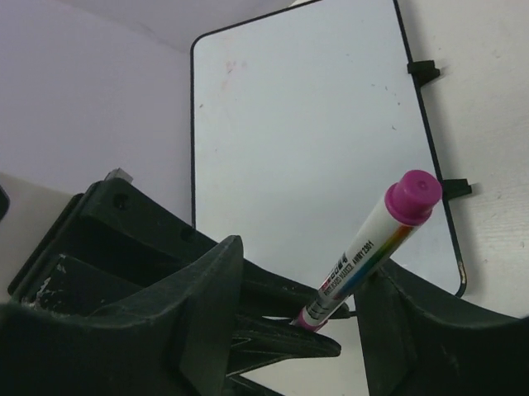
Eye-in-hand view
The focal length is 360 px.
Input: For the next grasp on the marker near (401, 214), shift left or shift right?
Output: right
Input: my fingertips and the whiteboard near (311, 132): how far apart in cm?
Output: 30.8
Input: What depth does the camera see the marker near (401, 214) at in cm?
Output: 8.5
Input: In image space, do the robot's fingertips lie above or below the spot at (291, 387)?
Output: above
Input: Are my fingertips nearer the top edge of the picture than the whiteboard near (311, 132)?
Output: no
